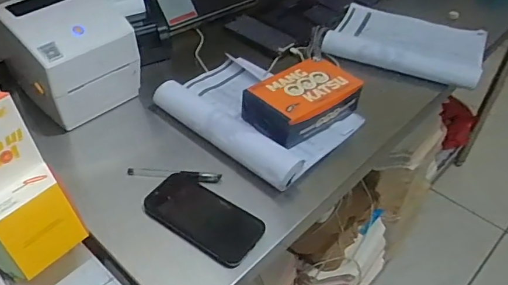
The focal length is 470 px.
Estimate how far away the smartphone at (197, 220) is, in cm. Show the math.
Opposite edges: (159, 184), (248, 252)
Real span across the view ~ 16.2 cm
Span in the image = sqrt((248 - 159)**2 + (252 - 184)**2) = 112 px
Depth = focal length * real span / span in the image = 470 * 16.2 / 112 = 68.0 cm
